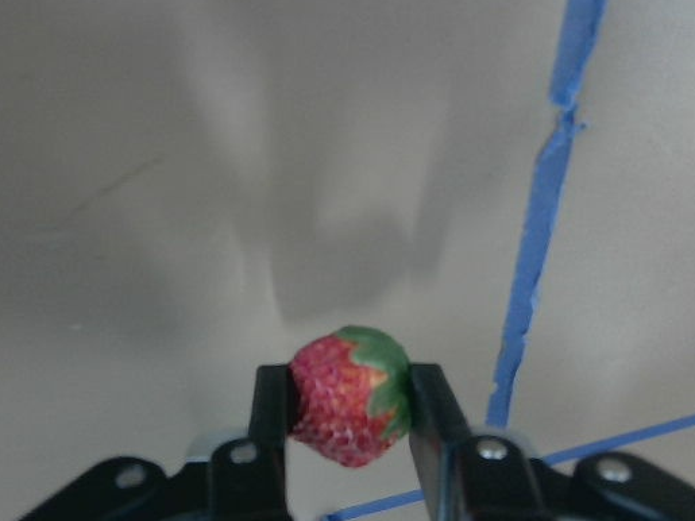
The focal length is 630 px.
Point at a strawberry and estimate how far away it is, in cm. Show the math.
Location: (350, 373)
Endpoints: (347, 327), (351, 466)
Size in pixels = sqrt((351 - 347)^2 + (466 - 327)^2) = 139 px
True size ≈ 3.2 cm
Depth = focal length * true size / size in pixels = 630 * 3.2 / 139 = 14.5 cm
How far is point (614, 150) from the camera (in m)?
0.170
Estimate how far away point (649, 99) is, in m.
0.162
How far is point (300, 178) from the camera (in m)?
0.151
